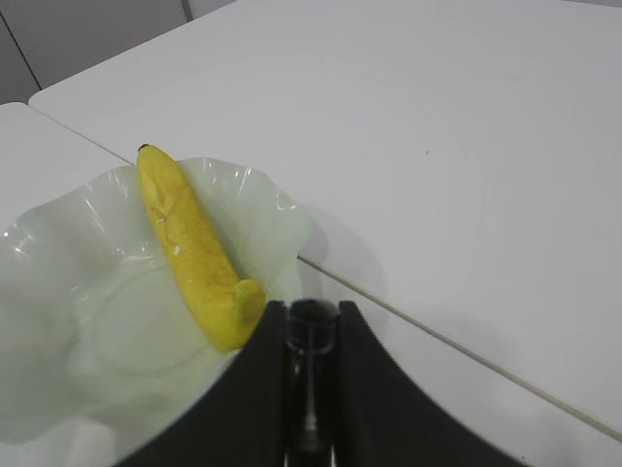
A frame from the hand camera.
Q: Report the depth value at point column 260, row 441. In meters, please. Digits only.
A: 0.065
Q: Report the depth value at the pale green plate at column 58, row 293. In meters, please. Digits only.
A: 0.340
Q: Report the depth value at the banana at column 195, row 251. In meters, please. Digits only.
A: 0.322
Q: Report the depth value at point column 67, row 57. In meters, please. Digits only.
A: 1.239
